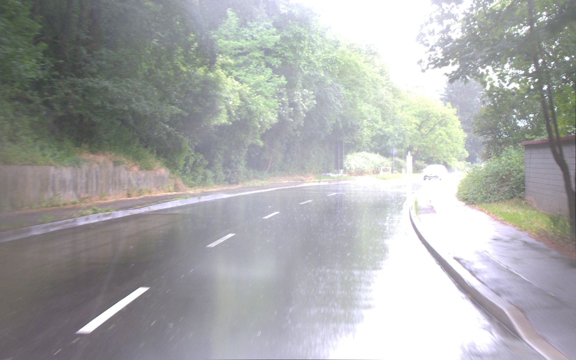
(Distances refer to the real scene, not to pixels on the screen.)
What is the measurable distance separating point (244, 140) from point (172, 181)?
14.3 m

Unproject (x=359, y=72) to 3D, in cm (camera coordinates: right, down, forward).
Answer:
(518, -727, 7212)

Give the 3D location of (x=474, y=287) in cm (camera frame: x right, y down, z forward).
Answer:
(225, 131, 1223)

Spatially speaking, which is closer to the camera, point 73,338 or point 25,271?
point 73,338

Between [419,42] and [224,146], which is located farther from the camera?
[224,146]

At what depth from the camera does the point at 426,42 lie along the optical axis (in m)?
16.9

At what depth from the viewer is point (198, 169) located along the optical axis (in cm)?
4751

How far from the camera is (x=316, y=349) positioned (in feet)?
27.3

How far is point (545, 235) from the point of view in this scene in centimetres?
1893

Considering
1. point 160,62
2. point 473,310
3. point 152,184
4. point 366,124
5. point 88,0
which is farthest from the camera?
point 366,124

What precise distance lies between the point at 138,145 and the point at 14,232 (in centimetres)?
1911

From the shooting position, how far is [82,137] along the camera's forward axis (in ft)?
108

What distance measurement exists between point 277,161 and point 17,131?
37440 millimetres

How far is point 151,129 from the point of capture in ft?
127

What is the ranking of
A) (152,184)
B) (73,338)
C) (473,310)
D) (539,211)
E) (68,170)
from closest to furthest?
(73,338), (473,310), (539,211), (68,170), (152,184)

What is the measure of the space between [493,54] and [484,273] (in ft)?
14.6

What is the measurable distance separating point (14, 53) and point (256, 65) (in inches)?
1531

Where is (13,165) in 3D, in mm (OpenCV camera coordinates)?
(-6435, -259, 24217)

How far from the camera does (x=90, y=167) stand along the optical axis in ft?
98.6

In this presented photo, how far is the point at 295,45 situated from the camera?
60.1 metres

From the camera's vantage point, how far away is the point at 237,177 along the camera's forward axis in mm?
55795

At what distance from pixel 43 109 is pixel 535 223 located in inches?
646

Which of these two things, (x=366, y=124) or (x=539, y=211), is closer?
(x=539, y=211)
